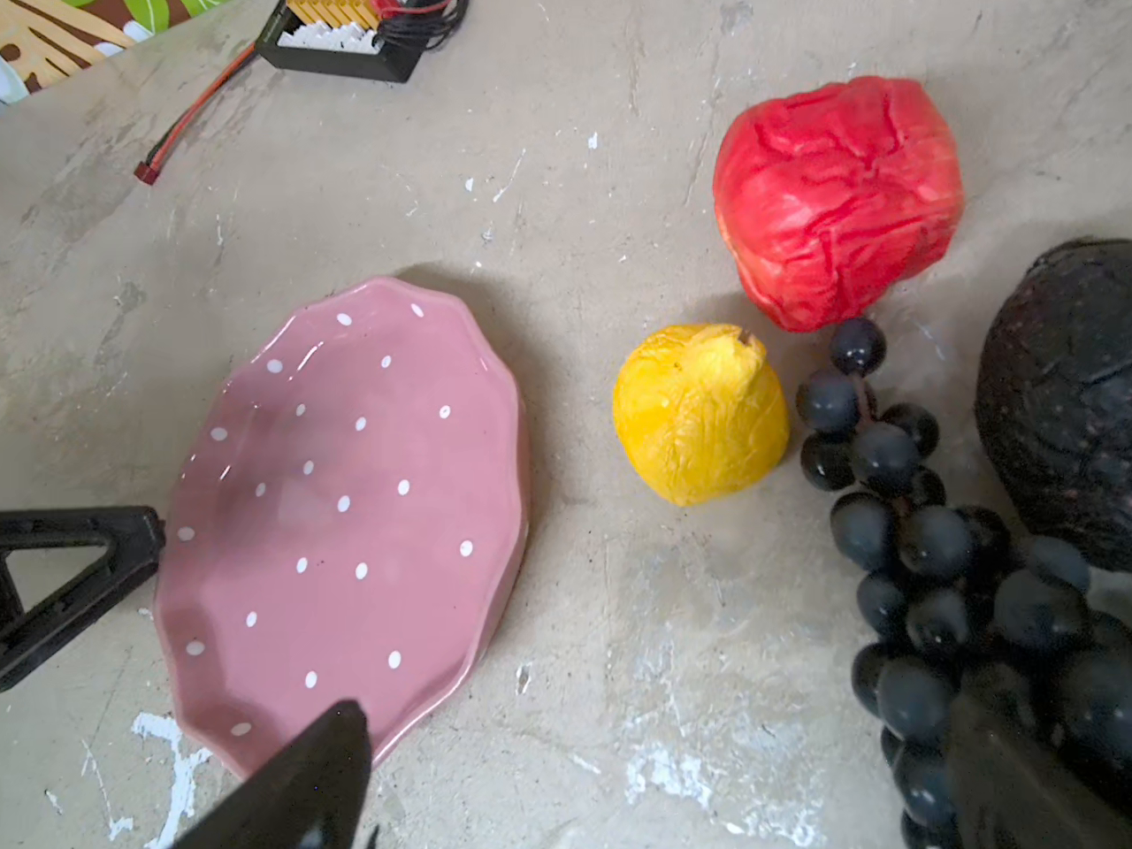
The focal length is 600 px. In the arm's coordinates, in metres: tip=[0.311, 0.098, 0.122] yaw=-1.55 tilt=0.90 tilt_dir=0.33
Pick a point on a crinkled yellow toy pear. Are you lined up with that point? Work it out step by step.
Crinkled yellow toy pear: pixel (697, 395)
Going straight down, the gripper lands at: (777, 693)
Offset right in the picture ≈ -0.008 m
Offset up in the picture ≈ 0.077 m
Picture right, in the arm's axes = (cos(yaw), sin(yaw)) = (cos(-1.55), sin(-1.55)) = (0.021, -1.000)
Picture up, in the arm's axes = (-sin(yaw), cos(yaw)) = (1.000, 0.021)
Move = offset right * picture right + offset up * picture up = -0.008 * (0.021, -1.000) + 0.077 * (1.000, 0.021) = (0.077, 0.010) m
New position = tip + move = (0.311, 0.098) + (0.077, 0.010) = (0.388, 0.108) m
Length of the move = sqrt(0.077^2 + 0.010^2) = 0.078 m
Lined up (within 0.02 m)? 0.078 >= 0.02, so no
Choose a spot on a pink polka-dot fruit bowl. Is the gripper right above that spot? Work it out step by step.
Pink polka-dot fruit bowl: pixel (349, 502)
Going straight down, the gripper lands at: (777, 693)
Offset right in the picture ≈ -0.183 m
Offset up in the picture ≈ 0.068 m
Picture right, in the arm's axes = (cos(yaw), sin(yaw)) = (cos(-1.55), sin(-1.55)) = (0.021, -1.000)
Picture up, in the arm's axes = (-sin(yaw), cos(yaw)) = (1.000, 0.021)
Move = offset right * picture right + offset up * picture up = -0.183 * (0.021, -1.000) + 0.068 * (1.000, 0.021) = (0.064, 0.184) m
New position = tip + move = (0.311, 0.098) + (0.064, 0.184) = (0.375, 0.282) m
Length of the move = sqrt(0.064^2 + 0.184^2) = 0.195 m
Lined up (within 0.02 m)? 0.195 >= 0.02, so no
